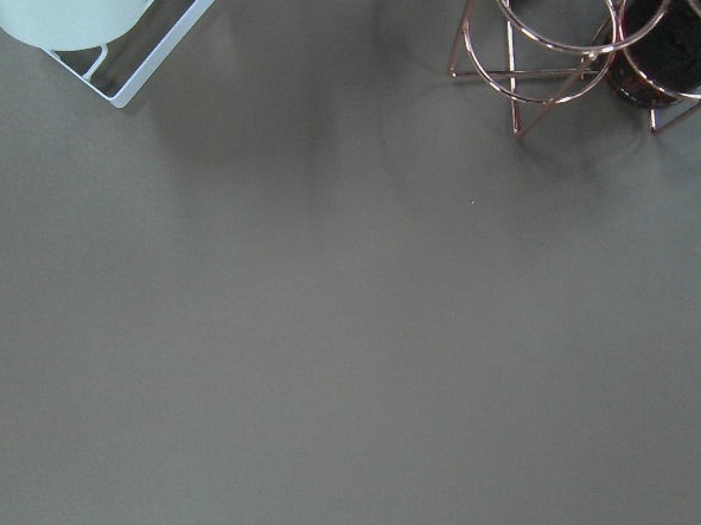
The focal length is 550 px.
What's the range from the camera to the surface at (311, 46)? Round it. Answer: 0.38m
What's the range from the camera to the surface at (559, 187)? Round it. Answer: 0.36m
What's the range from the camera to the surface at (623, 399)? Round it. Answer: 0.35m
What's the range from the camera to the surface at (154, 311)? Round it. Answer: 0.36m
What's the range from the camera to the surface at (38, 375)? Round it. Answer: 0.36m
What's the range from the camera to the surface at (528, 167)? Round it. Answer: 0.36m
